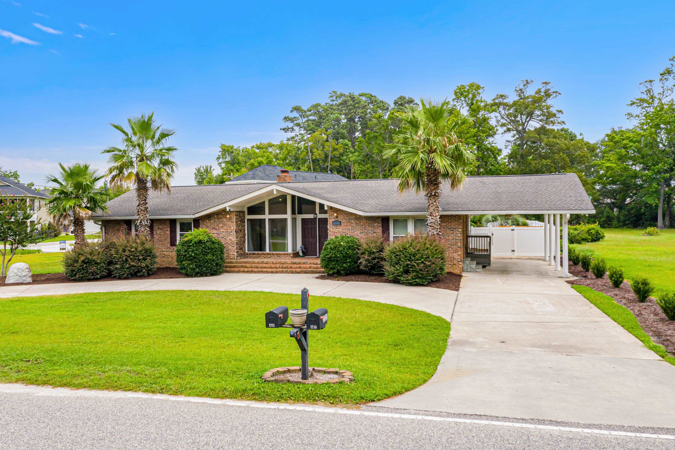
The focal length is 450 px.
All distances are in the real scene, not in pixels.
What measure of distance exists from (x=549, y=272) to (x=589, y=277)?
1769 millimetres

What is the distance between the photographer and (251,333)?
8.34 metres

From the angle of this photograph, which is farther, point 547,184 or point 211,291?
point 547,184

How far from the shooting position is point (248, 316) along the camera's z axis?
9.88m

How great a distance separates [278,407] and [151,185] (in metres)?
15.8

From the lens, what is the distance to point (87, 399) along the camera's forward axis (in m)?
5.14

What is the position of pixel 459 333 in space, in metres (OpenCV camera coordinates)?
(2.31, 2.06, 8.53)

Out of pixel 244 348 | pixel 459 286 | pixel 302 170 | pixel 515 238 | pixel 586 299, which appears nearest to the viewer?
pixel 244 348

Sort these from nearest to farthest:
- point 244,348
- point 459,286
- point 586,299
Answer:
point 244,348, point 586,299, point 459,286

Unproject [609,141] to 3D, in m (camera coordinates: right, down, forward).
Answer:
(31.82, -9.81, 52.38)

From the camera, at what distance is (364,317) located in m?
9.67

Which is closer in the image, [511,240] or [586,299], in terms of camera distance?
[586,299]

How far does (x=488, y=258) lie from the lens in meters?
18.6

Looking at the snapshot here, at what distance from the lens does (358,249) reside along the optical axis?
53.6ft

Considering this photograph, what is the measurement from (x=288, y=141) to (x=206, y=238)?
44.8 meters

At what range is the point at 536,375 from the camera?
6.01 m

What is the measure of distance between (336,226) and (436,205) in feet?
14.7

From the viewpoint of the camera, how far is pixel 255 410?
15.5 ft

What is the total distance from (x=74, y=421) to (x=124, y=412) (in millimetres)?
458

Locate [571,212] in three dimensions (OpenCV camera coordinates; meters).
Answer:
(7.91, -0.42, 15.13)

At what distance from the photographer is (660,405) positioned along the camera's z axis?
493cm

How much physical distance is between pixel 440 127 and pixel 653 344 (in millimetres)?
9573
